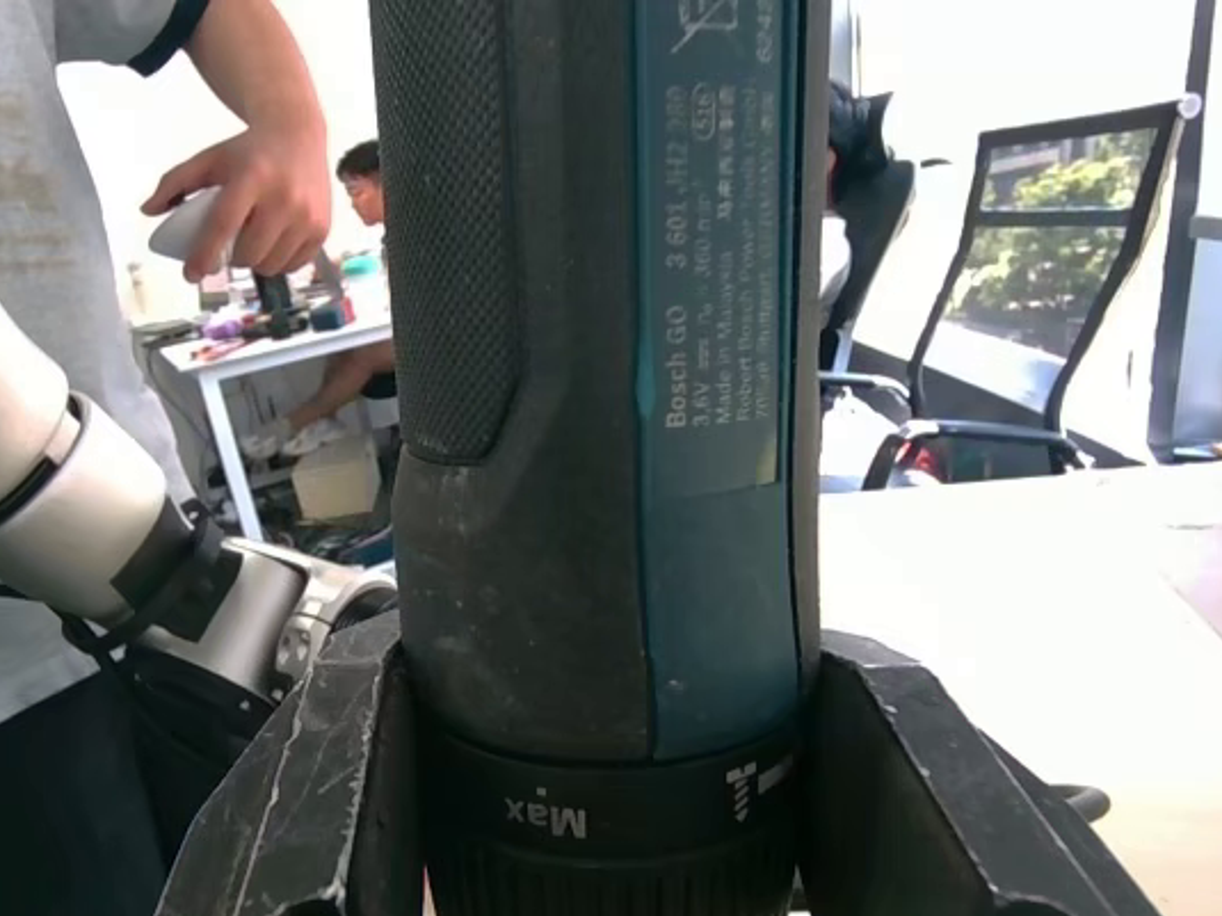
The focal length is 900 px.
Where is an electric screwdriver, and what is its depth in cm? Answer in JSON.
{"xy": [599, 165], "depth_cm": 6.1}
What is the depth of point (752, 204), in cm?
6.4
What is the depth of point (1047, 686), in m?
0.415
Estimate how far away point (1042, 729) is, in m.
0.389
